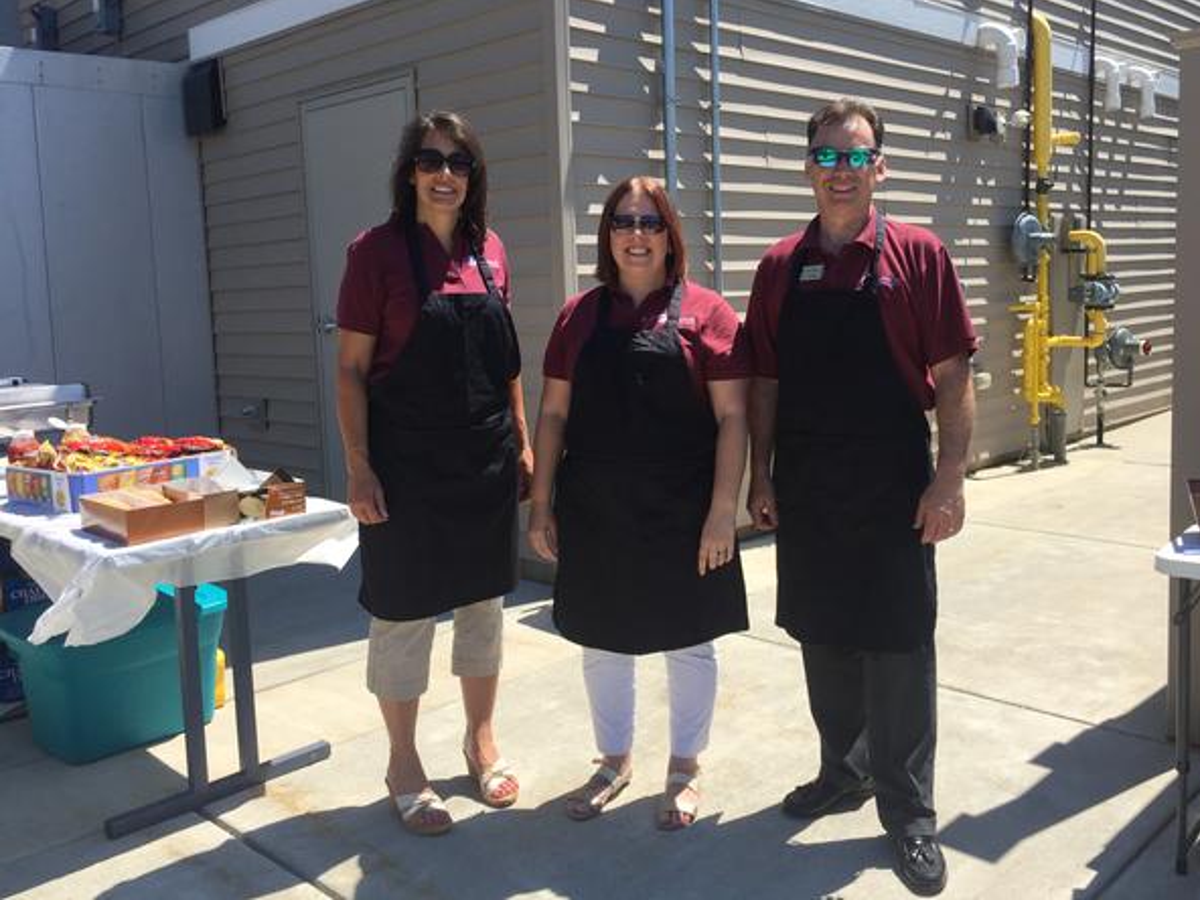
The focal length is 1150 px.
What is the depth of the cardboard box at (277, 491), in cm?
300.0
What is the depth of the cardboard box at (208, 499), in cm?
288.5
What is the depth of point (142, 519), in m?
2.770
